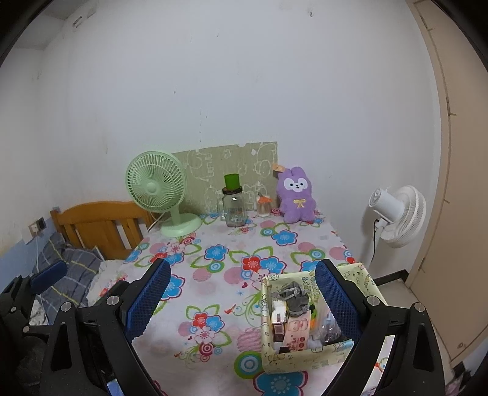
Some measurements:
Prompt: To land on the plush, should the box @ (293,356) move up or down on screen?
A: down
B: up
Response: B: up

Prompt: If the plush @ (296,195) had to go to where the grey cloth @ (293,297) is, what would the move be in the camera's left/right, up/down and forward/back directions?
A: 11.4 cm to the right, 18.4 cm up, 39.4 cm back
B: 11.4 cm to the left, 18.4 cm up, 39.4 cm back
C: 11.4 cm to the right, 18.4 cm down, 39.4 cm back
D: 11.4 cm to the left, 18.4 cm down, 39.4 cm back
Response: D: 11.4 cm to the left, 18.4 cm down, 39.4 cm back

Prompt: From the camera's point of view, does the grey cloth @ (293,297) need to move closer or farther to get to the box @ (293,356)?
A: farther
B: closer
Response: B: closer

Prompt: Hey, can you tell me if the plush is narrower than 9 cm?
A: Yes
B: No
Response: B: No

